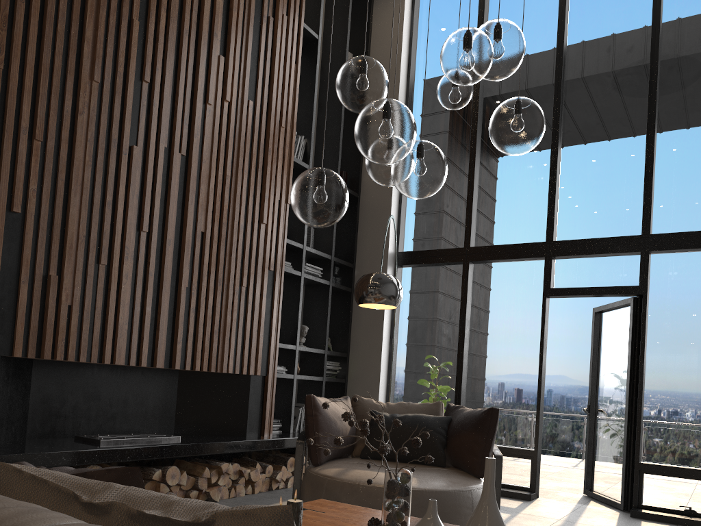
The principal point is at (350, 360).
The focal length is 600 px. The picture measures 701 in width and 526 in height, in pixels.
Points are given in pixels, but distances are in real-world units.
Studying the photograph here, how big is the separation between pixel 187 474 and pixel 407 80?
199 inches

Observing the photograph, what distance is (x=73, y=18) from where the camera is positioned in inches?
147

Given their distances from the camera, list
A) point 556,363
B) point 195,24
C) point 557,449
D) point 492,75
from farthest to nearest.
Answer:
point 556,363
point 557,449
point 195,24
point 492,75

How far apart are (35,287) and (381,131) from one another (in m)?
2.48

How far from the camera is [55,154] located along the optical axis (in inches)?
145

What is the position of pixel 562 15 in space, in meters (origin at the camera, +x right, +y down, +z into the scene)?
(2.12, -3.44, 5.98)

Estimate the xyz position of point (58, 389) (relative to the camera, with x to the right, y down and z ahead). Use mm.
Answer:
(-2058, 203, 4224)

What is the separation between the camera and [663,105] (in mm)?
5526

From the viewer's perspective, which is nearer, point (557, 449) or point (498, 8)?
point (498, 8)

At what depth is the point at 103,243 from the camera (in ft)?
13.0

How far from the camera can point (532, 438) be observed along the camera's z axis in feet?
19.5

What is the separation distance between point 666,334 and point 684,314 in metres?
0.22

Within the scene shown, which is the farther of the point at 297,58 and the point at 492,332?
the point at 492,332

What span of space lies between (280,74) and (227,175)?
1.24 m

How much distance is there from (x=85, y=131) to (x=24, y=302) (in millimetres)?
1182

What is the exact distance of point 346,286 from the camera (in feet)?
22.6

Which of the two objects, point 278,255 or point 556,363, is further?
point 556,363

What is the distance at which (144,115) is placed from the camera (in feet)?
13.8

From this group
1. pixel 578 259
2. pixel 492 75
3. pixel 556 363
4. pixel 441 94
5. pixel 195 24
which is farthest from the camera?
pixel 556 363

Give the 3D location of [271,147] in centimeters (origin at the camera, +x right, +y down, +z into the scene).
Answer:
(-70, -188, 530)

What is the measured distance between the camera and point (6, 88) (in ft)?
11.2

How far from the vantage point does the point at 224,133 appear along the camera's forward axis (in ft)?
15.9

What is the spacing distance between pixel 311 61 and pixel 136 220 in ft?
10.2
